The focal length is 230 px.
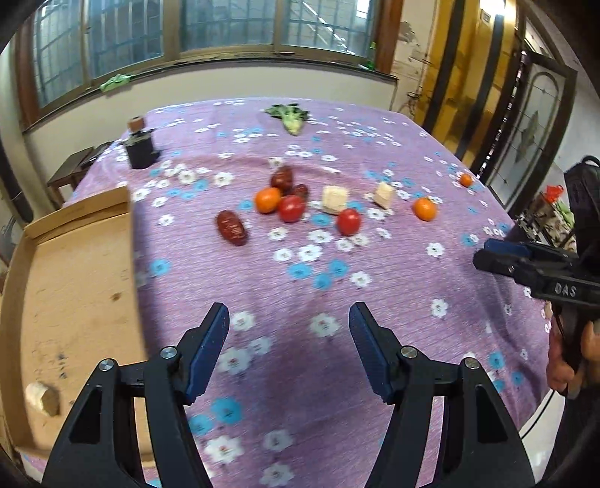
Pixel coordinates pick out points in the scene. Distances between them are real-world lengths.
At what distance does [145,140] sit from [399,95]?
5.150ft

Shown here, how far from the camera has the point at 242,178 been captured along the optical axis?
1.028 ft

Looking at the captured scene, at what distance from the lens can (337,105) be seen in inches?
25.35

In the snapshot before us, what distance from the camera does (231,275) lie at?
219 mm

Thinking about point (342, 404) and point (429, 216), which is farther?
point (429, 216)

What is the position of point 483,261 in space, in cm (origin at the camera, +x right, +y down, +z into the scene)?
(15.9, 1.2, 13.8)

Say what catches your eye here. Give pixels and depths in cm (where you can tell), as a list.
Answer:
- green leafy vegetable (290, 116): 46.2 cm
- cardboard tray (75, 285)
- pale chunk (42, 396)
- purple flowered tablecloth (300, 285): 21.7 cm

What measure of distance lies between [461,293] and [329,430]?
0.705 feet

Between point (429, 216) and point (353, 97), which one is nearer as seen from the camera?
point (429, 216)

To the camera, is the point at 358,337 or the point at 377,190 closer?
the point at 358,337

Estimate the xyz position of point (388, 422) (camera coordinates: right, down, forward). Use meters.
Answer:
(0.081, 0.143, 0.135)

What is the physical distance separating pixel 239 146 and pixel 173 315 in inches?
12.73

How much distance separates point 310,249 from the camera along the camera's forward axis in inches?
9.75

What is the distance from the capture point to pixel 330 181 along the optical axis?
327 millimetres

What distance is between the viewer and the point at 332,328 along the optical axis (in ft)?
0.628

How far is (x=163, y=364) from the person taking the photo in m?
0.065

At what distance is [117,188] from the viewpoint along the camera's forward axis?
236 mm

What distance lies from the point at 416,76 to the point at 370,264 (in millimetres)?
1617
